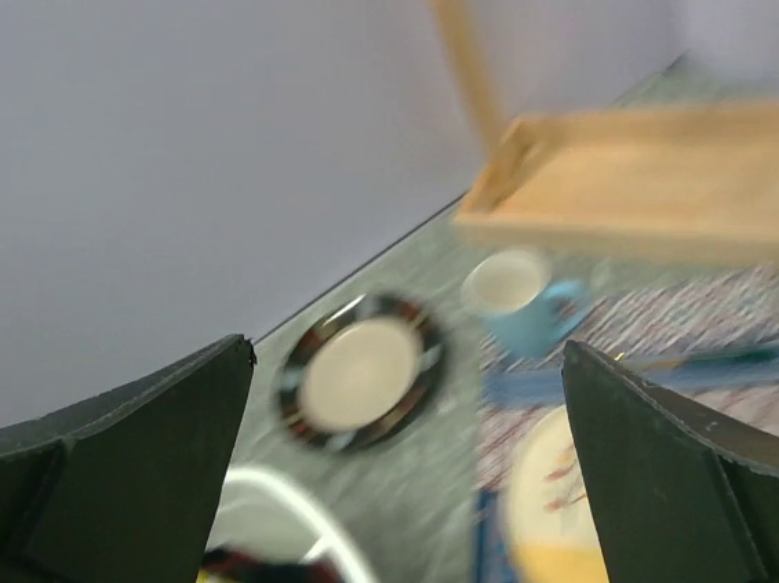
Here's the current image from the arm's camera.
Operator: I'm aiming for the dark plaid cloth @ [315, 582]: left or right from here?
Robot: Left
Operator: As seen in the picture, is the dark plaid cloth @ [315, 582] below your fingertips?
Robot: Yes
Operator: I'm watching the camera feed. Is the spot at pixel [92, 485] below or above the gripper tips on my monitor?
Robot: Below
